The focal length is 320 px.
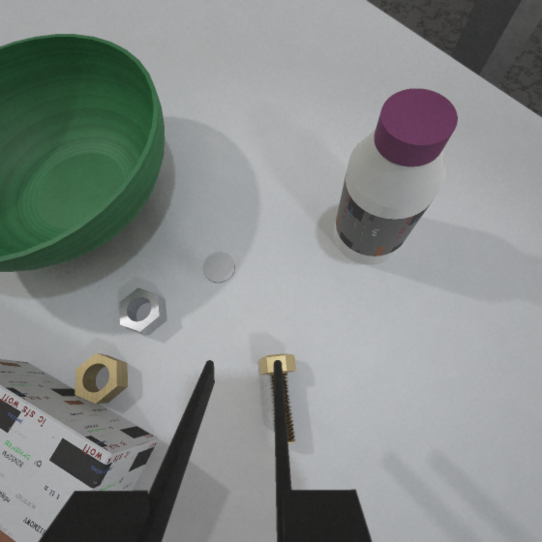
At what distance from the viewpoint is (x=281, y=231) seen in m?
0.236

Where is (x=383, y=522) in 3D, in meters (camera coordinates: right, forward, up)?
(0.059, 0.171, -0.132)

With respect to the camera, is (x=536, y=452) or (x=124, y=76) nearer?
(x=536, y=452)

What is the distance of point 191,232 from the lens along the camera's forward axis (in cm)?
24.1

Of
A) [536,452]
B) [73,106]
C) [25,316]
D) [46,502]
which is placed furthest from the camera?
[73,106]

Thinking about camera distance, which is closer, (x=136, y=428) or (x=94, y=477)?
(x=94, y=477)

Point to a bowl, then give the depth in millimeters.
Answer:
(73, 146), 273 millimeters

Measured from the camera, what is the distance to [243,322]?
214mm

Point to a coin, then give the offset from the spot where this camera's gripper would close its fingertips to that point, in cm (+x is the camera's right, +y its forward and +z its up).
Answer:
(219, 267), offset (-2.6, 10.6, 4.0)

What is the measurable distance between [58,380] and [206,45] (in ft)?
1.036

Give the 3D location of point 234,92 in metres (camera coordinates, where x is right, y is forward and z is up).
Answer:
(-0.032, 0.288, 0.159)

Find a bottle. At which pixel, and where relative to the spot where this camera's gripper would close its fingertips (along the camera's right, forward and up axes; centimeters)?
[394,175], offset (6.5, 2.3, 8.0)

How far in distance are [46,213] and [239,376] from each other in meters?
0.197

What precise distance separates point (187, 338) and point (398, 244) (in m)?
0.147

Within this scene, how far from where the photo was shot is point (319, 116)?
270 millimetres

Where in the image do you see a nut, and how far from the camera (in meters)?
(135, 304), 0.217 meters

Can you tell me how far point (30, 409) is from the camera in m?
0.153

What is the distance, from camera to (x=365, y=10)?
12.29 inches

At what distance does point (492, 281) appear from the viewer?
0.692ft

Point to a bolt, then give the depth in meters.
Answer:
(287,366), 0.186 meters

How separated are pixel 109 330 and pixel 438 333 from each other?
8.44 inches

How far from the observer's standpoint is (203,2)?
33.6 cm
